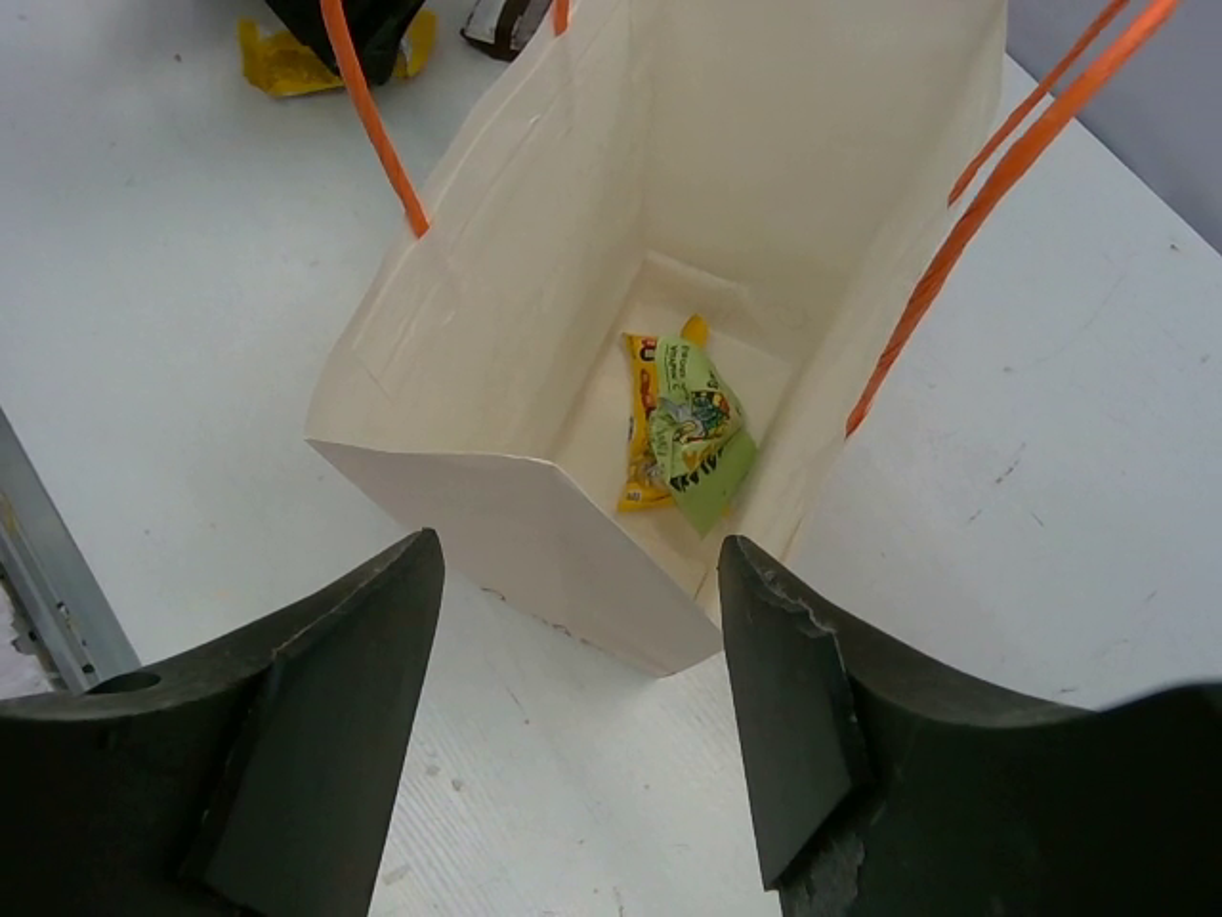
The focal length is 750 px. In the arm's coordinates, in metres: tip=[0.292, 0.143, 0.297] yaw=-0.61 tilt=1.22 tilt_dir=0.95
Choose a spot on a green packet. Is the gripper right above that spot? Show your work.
Green packet: at (684, 430)
Spot straight below the gripper: (579, 664)
Offset right in the picture ≈ 0.053 m
Offset up in the picture ≈ 0.118 m
Picture right, in the arm's axes = (cos(yaw), sin(yaw)) = (cos(-0.61), sin(-0.61)) = (0.820, -0.573)
Picture up, in the arm's axes = (-sin(yaw), cos(yaw)) = (0.573, 0.820)
Move = offset right × picture right + offset up × picture up = 0.053 × (0.820, -0.573) + 0.118 × (0.573, 0.820) = (0.111, 0.066) m
Goal = tip + move = (0.292, 0.143) + (0.111, 0.066) = (0.403, 0.209) m
Distance to move = √(0.111² + 0.066²) = 0.129 m
Lined up (within 0.02 m)? 0.129 ≥ 0.02, so no
